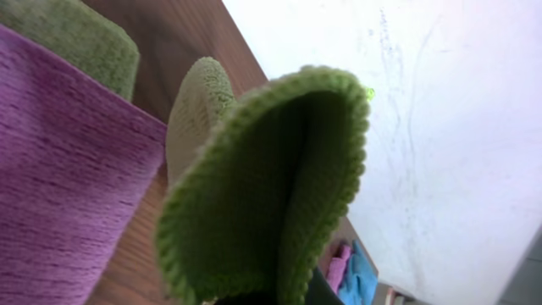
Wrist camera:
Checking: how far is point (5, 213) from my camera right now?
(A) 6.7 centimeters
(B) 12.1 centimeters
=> B
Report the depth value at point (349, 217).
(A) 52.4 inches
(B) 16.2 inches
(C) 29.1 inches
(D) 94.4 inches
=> C
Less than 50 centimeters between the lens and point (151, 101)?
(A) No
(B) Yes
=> B
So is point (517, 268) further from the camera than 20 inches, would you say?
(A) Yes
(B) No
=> A
